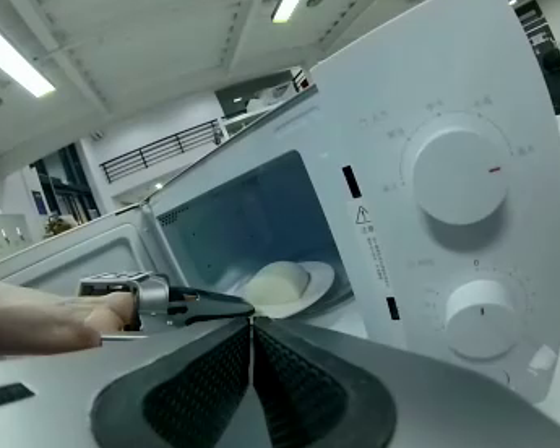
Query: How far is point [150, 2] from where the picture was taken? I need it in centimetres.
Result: Maybe 150.2 cm.
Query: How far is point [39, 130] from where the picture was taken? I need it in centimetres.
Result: Maybe 230.5 cm.
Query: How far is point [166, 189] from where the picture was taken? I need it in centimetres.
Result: Maybe 30.7 cm.
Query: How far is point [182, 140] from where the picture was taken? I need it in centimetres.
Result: Maybe 432.6 cm.
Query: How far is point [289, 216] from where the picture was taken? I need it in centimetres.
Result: Maybe 51.9 cm.
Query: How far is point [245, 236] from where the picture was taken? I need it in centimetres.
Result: Maybe 52.0 cm.
